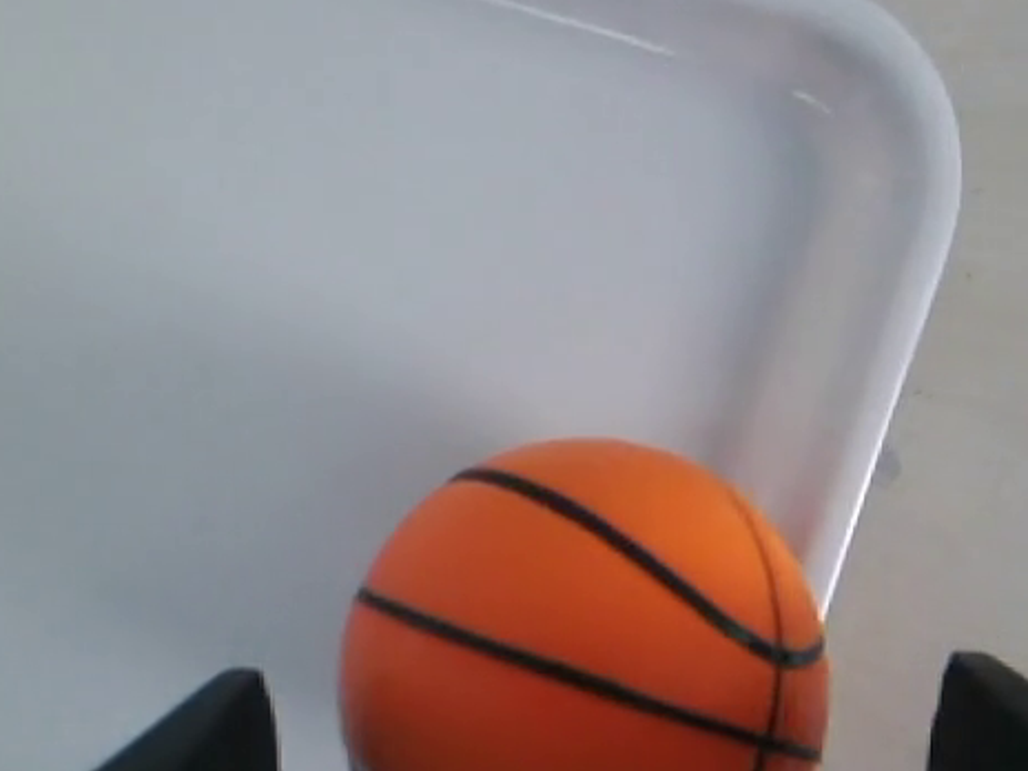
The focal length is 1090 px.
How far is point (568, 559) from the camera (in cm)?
11.3
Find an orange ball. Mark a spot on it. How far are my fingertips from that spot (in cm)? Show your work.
Where the fingertips would meet: at (599, 741), depth ≈ 12.0 cm
Orange ball: at (586, 667), depth ≈ 10.9 cm
Forward = object depth - fingertip depth = 10.9 - 12.0 = -1.1 cm
Right of the fingertips ≈ -0.1 cm
Down from the fingertips ≈ -1.0 cm
Straight-line distance = √(forward² + right² + down²) = √((-1.1)² + (-0.1)² + (-1.0)²) = 1.5 cm
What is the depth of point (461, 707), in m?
0.111
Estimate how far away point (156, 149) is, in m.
0.178
